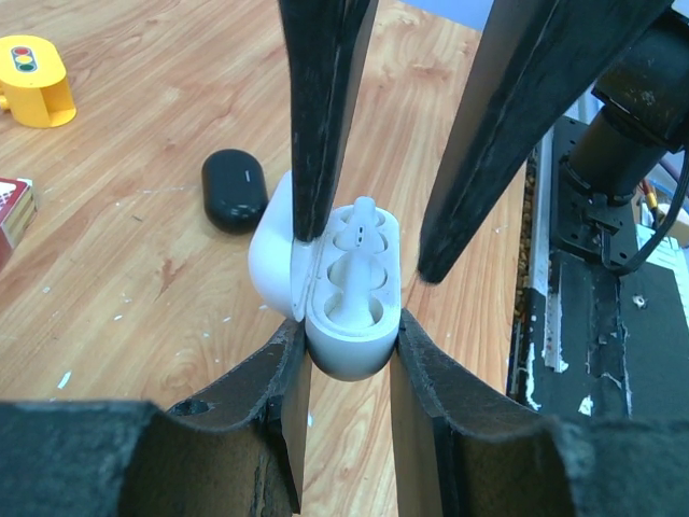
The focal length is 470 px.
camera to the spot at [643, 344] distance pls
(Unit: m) 0.302 meters
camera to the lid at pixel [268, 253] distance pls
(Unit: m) 0.110 meters
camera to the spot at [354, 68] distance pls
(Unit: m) 0.076 meters
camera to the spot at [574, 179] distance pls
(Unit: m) 0.387 meters
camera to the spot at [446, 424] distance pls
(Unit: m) 0.068 meters
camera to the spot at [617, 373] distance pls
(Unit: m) 0.282 meters
